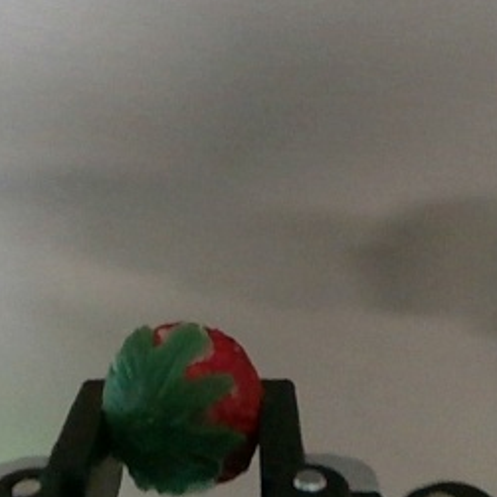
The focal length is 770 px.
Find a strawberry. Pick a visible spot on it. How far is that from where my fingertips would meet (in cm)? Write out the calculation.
Where the fingertips would meet: at (188, 422), depth ≈ 16.4 cm
Strawberry: at (183, 406), depth ≈ 13.5 cm
Forward = object depth - fingertip depth = 13.5 - 16.4 = -2.9 cm
Right of the fingertips ≈ 0.1 cm
Down from the fingertips ≈ -1.3 cm
Straight-line distance = sqrt(forward^2 + right^2 + down^2) = sqrt((-2.9)^2 + 0.1^2 + (-1.3)^2) = 3.2 cm
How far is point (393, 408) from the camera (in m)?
0.224
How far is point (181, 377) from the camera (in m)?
0.137
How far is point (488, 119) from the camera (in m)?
0.174
